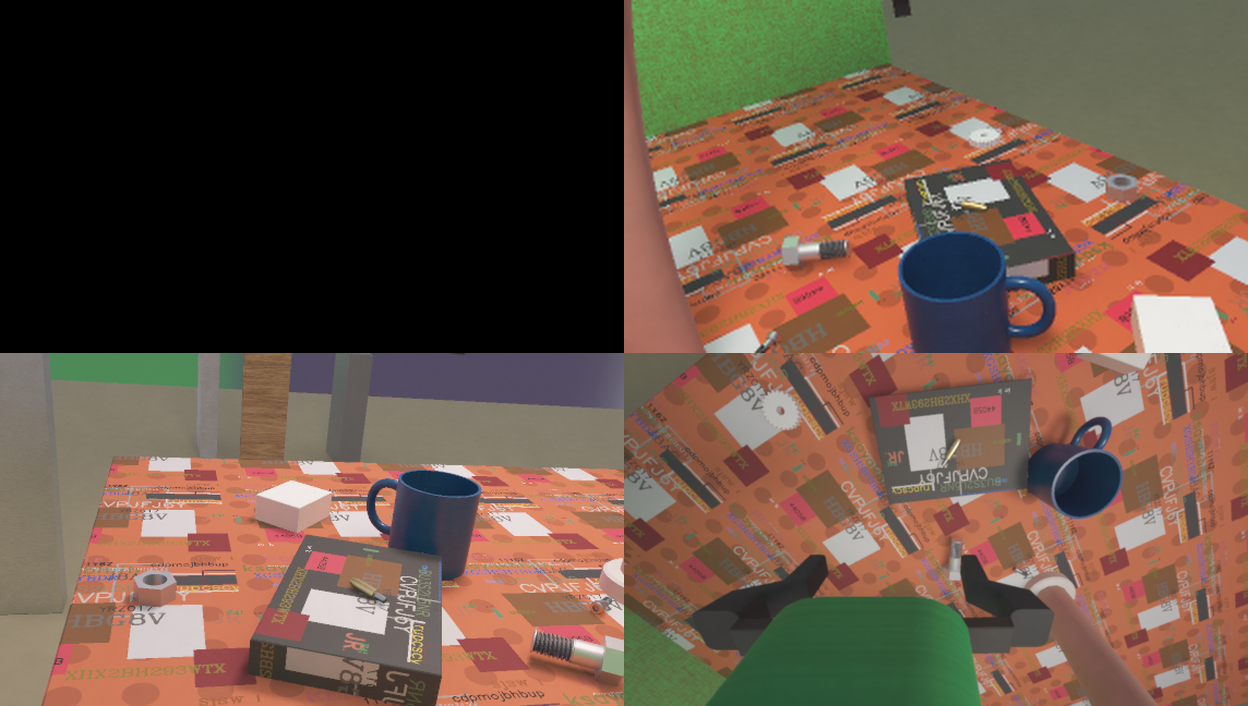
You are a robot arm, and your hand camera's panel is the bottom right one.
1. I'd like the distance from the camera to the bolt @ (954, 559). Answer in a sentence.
Looking through the camera, the bolt @ (954, 559) is about 389 mm away.
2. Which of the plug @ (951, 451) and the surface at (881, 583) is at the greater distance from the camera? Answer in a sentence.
Depth comparison of the plug @ (951, 451) and the surface at (881, 583): the farther is the surface at (881, 583).
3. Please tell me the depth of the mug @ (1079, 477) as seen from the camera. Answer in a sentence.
The camera sees the mug @ (1079, 477) at a depth of 356 mm.
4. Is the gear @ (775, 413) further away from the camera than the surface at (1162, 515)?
No.
